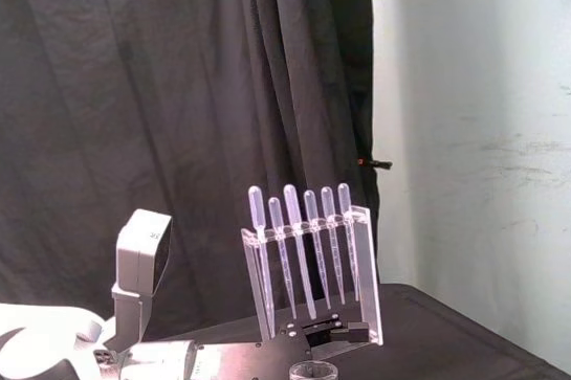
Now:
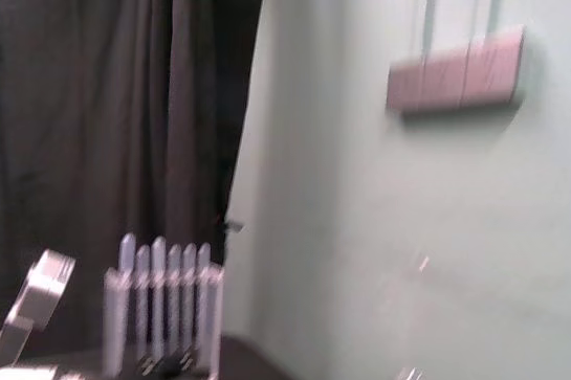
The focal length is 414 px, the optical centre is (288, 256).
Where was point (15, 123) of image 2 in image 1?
[154, 112]
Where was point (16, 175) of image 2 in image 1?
[163, 162]
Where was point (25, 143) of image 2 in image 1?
[166, 130]
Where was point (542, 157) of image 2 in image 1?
out of view
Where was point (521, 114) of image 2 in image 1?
out of view
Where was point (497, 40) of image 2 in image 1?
out of view
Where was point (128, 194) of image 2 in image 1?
[263, 162]
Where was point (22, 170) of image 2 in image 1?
[167, 156]
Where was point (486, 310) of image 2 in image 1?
out of view
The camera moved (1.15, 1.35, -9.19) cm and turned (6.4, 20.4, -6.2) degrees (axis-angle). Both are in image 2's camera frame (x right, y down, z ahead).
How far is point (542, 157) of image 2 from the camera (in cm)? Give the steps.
Same point in image 1: out of view, so can't triangulate
Depth by eye ≈ 62.4 cm
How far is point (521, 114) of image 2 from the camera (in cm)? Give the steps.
Same point in image 1: out of view, so can't triangulate
Depth by eye ≈ 63.9 cm
